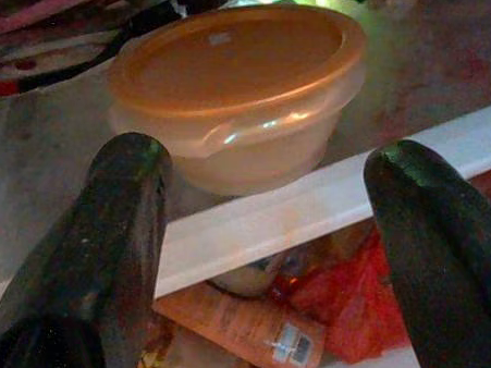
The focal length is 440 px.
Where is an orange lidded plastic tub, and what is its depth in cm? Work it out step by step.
Position in the image: (234, 97)
Edges: (111, 104), (353, 97)
Apparent size = sqrt((353 - 111)^2 + (104 - 97)^2) = 242 px
Real size: about 11.1 cm
Distance from the camera = focal length * real size / apparent size = 440 * 11.1 / 242 = 20.2 cm
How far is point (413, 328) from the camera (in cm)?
8.1
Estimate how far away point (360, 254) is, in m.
0.33
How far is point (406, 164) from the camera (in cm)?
8.8
